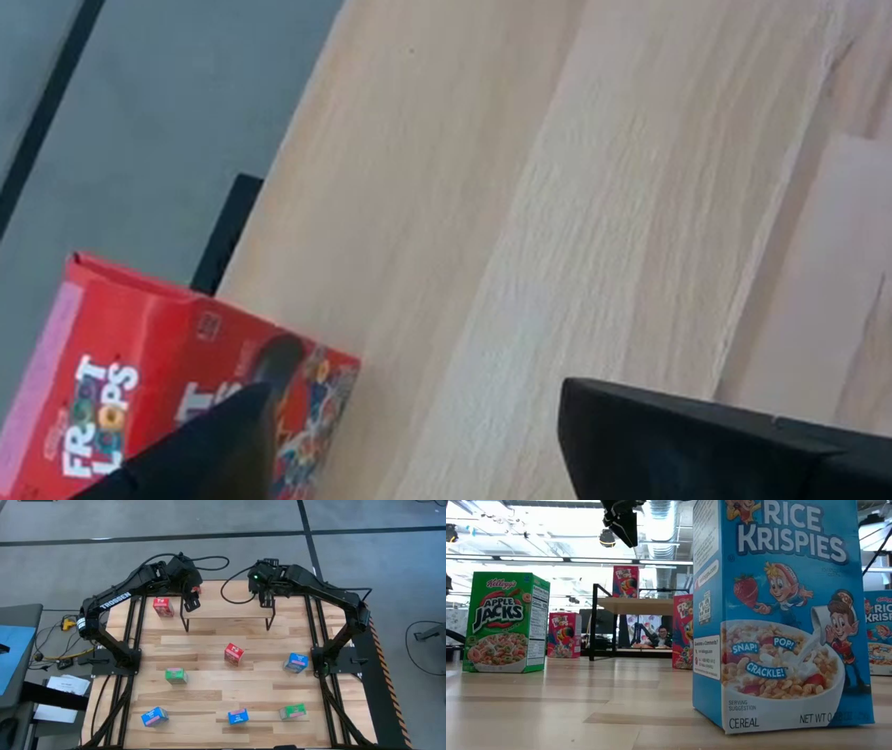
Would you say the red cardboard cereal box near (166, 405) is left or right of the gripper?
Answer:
The red cardboard cereal box near (166, 405)? left.
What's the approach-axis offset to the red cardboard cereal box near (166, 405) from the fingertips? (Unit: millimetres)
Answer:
Approximately 49 millimeters.
